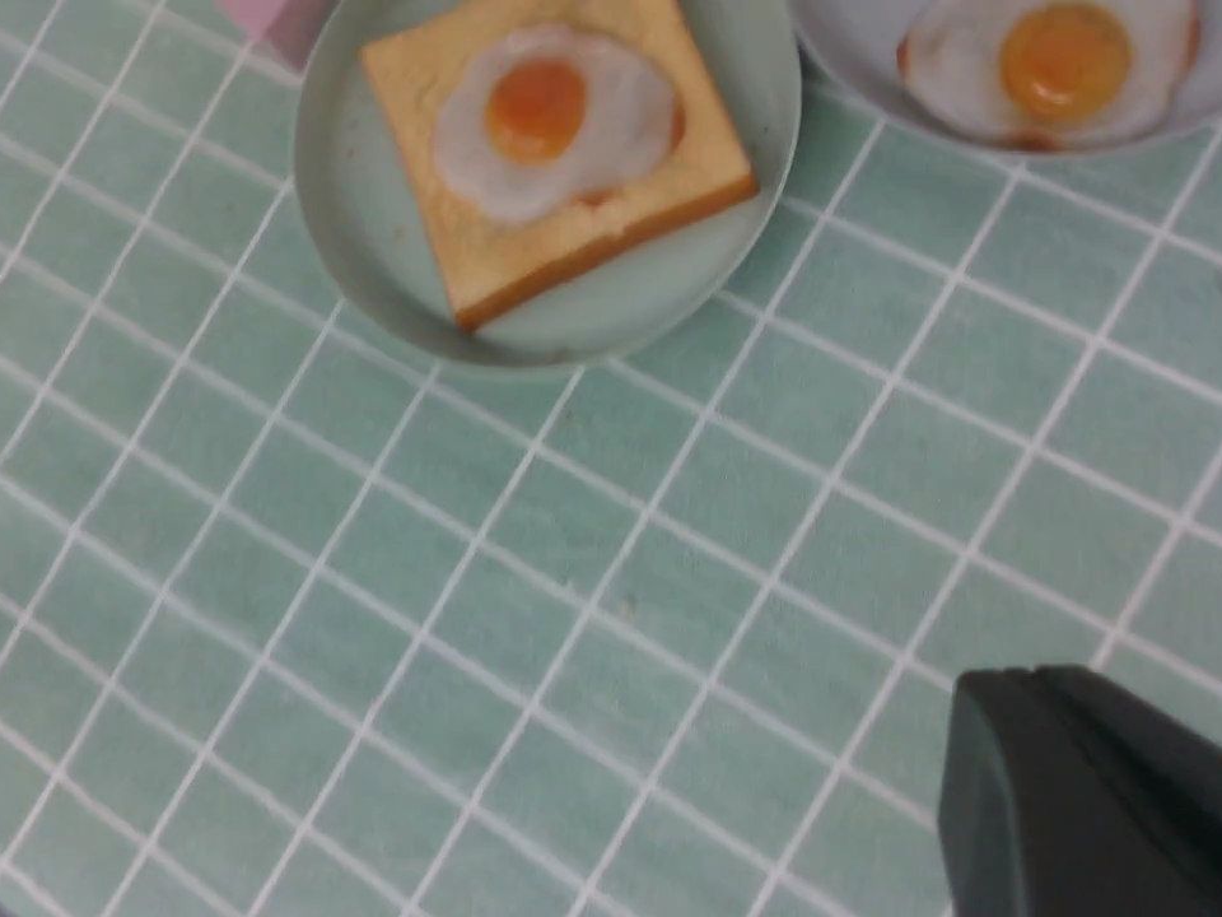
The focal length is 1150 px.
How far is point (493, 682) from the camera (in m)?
0.411
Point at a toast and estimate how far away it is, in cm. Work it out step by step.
Location: (502, 263)
Edge pixels: (414, 190), (702, 62)
Size in pixels = √((702 − 414)² + (190 − 62)²) = 315 px
Physical size ≈ 11.3 cm
Distance from the camera = focal length × physical size / size in pixels = 1150 × 11.3 / 315 = 41.3 cm
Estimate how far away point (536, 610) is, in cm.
41.1
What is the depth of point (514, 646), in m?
0.411
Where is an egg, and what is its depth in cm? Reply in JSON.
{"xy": [1045, 74], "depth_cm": 38.3}
